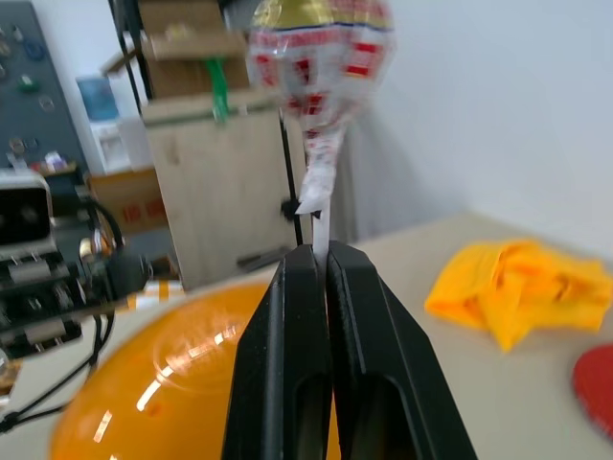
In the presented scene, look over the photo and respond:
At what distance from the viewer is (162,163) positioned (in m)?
0.974

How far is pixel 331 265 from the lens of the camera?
83 mm

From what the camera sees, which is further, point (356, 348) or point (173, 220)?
point (173, 220)

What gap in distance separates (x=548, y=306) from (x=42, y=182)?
1.675ft

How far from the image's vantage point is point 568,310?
0.435m

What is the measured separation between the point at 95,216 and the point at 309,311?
25.0 cm

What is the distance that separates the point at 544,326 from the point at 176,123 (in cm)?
88.7

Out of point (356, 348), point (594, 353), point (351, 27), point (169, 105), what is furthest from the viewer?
point (169, 105)

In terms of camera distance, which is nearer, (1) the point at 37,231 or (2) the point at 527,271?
(1) the point at 37,231

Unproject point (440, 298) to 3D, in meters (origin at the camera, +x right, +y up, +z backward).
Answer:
(0.169, -0.085, -0.459)

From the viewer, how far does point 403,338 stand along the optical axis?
6.3cm

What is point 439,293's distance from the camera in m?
0.468

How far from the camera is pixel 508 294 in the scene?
41.9 centimetres

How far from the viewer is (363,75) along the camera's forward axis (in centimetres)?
10.4

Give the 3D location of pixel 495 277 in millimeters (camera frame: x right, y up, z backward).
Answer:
(223, -56, -431)

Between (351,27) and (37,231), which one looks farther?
(37,231)

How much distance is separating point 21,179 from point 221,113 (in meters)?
0.810

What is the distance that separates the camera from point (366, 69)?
103 millimetres

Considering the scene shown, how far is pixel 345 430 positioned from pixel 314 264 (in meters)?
0.032

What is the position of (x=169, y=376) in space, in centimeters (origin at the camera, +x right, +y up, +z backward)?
(-7.0, -7.8, -19.8)

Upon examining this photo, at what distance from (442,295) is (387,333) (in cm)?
43.3

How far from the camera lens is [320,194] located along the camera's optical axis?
3.92 inches

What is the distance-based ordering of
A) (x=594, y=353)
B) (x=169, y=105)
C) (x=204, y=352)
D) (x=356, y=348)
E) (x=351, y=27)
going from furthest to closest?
(x=169, y=105), (x=594, y=353), (x=204, y=352), (x=351, y=27), (x=356, y=348)
